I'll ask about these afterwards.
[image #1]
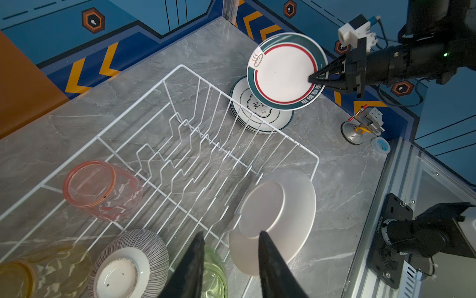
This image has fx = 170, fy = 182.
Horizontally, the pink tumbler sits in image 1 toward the left.
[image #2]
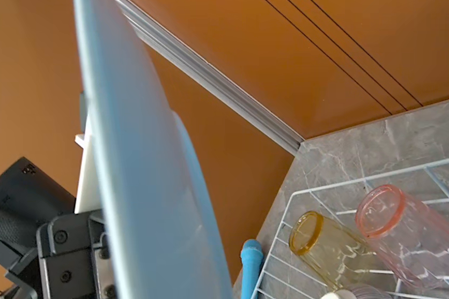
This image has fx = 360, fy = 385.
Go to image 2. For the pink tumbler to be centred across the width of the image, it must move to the left.
